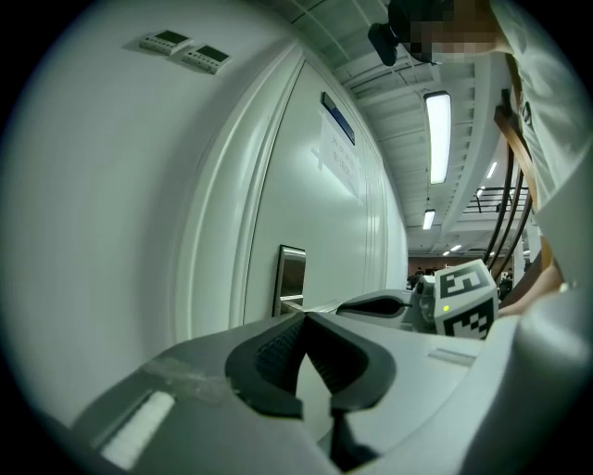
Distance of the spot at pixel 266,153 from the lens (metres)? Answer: 0.247 meters
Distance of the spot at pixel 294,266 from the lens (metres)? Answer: 0.288 meters
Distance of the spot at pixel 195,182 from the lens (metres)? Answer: 0.149 meters
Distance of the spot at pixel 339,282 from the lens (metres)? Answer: 0.443 meters
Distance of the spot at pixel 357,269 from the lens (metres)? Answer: 0.551 meters
